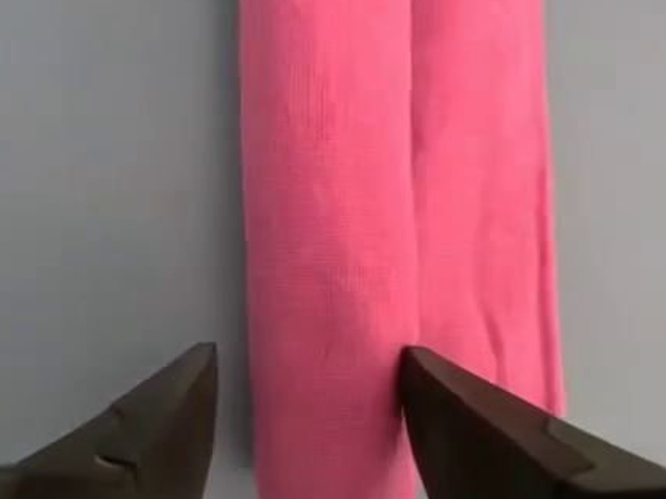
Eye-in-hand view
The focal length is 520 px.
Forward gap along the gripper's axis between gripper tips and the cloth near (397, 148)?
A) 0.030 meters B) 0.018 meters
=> B
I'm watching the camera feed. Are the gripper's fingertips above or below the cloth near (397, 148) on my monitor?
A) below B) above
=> A
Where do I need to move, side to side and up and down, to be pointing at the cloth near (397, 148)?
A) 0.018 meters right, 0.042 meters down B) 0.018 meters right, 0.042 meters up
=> B
